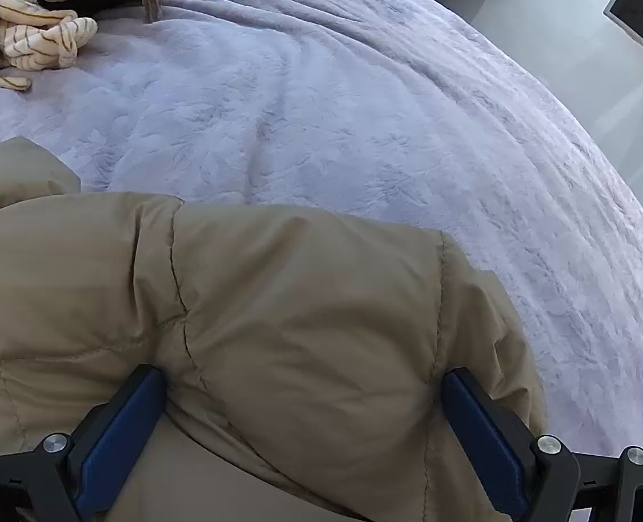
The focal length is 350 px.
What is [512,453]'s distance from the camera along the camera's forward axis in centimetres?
6.8

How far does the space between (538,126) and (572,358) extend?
0.410 m

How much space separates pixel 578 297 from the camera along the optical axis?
298mm

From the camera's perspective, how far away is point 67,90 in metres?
0.278

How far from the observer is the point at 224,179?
0.259m

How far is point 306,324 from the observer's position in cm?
11.1

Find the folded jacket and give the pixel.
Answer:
[210,337]

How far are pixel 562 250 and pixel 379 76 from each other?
312 millimetres

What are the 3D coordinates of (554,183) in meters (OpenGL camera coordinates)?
(0.322, 0.109, -0.404)

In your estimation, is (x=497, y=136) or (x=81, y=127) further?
(x=497, y=136)

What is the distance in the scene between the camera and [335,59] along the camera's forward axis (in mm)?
411

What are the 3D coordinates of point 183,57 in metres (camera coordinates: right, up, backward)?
(-0.161, 0.244, -0.347)

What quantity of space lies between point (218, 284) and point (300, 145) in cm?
21.6

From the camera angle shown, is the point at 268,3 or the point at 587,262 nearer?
the point at 587,262

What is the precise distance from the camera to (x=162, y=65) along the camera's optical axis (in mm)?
334

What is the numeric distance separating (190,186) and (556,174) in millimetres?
473

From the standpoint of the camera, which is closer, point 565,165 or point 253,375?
point 253,375

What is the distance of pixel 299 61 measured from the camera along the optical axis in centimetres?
38.7

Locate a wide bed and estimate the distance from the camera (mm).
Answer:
(358,121), 343 mm
